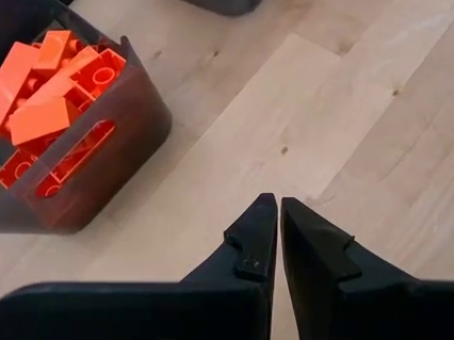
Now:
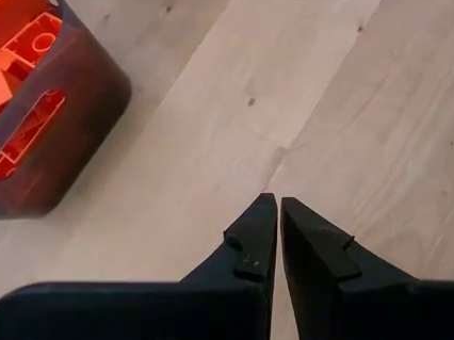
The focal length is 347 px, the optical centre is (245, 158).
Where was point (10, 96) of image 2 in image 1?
[68, 122]
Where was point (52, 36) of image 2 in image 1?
[112, 71]
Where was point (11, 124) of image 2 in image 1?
[64, 147]
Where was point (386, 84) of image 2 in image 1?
[417, 148]
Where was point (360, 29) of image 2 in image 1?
[396, 93]
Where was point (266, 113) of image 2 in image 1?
[298, 162]
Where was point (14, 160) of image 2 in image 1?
[60, 180]
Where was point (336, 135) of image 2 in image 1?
[364, 192]
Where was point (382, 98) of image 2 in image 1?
[412, 161]
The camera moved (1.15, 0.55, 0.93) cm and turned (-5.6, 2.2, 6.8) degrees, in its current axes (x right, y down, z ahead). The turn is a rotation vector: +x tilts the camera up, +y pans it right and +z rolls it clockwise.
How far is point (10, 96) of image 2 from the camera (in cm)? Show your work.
Match in image 1: (68, 122)
Lens distortion: small
With the camera's turn undone = (68, 122) rotated by (5.6, -2.2, -6.8) degrees = (43, 109)
Shift in x = 43 - 10 = 33 px
Pixels from centre = 43 - 245 = -202 px
Depth = (focal length * move right - pixels from centre * move ahead) / shift = (347 * 1.15 - (-202) * 0.93) / 33 = (399.05 - (-187.86)) / 33 = 586.91 / 33 = 17.8 cm
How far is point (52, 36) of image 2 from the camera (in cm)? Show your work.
Match in image 1: (112, 71)
Lens distortion: small
With the camera's turn undone = (112, 71) rotated by (5.6, -2.2, -6.8) degrees = (81, 50)
Shift in x = 81 - 52 = 29 px
Pixels from centre = 81 - 245 = -164 px
Depth = (focal length * move right - pixels from centre * move ahead) / shift = (347 * 1.15 - (-164) * 0.93) / 29 = (399.05 - (-152.52)) / 29 = 551.57 / 29 = 19.0 cm
